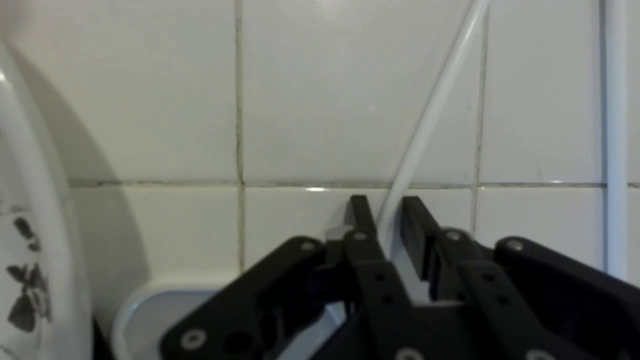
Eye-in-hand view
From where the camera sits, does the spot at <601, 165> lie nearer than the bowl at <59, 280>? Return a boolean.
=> False
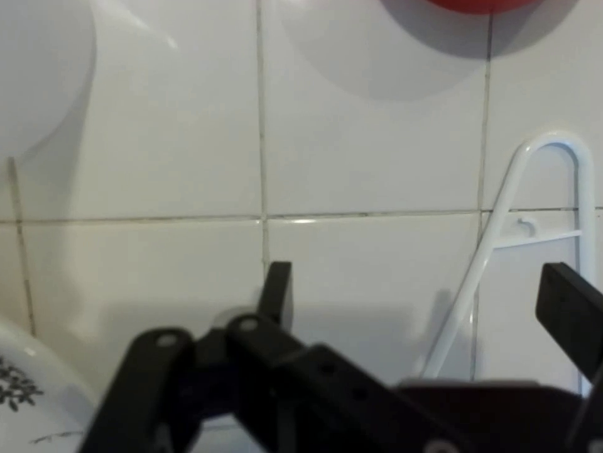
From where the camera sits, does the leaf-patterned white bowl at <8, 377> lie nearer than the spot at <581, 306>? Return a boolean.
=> False
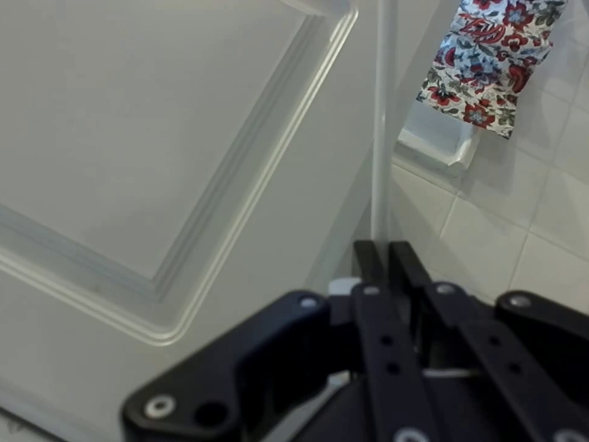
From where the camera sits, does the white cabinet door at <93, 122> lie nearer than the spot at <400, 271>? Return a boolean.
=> False
